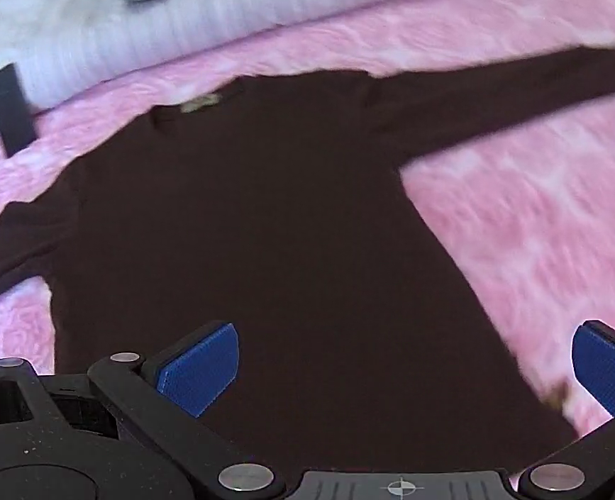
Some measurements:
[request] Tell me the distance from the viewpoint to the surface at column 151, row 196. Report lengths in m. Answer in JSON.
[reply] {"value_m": 0.690}
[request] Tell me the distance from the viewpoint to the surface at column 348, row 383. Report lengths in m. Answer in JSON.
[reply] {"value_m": 0.490}
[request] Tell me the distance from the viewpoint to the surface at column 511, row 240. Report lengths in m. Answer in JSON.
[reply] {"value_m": 0.550}
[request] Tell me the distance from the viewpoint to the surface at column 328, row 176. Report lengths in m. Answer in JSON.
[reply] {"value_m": 0.650}
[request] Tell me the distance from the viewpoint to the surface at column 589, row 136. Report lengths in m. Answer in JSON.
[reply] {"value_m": 0.618}
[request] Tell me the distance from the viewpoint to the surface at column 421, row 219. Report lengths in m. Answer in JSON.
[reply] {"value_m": 0.583}
